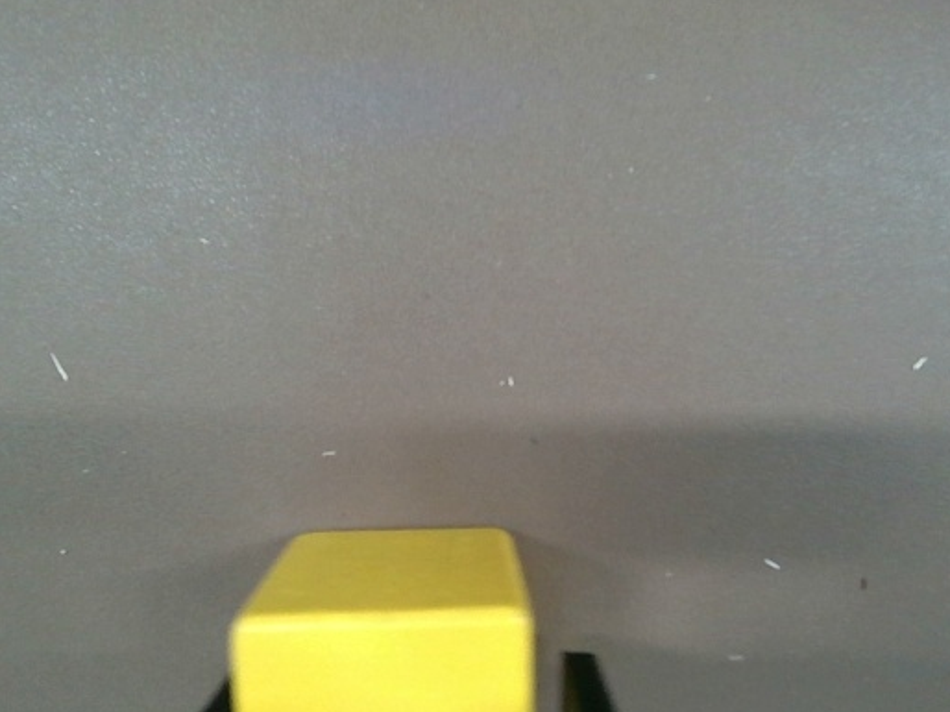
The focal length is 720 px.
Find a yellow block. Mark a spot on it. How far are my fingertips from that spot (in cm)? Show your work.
Where the fingertips would meet: at (427, 688), depth ≈ 16.4 cm
Yellow block: at (385, 642), depth ≈ 11.6 cm
Forward = object depth − fingertip depth = 11.6 − 16.4 = -4.8 cm
Right of the fingertips ≈ -0.4 cm
Down from the fingertips ≈ -2.5 cm
Total distance = √(forward² + right² + down²) = √((-4.8)² + (-0.4)² + (-2.5)²) = 5.4 cm
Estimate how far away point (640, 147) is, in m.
0.151
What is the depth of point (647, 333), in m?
0.157
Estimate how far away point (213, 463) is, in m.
0.162
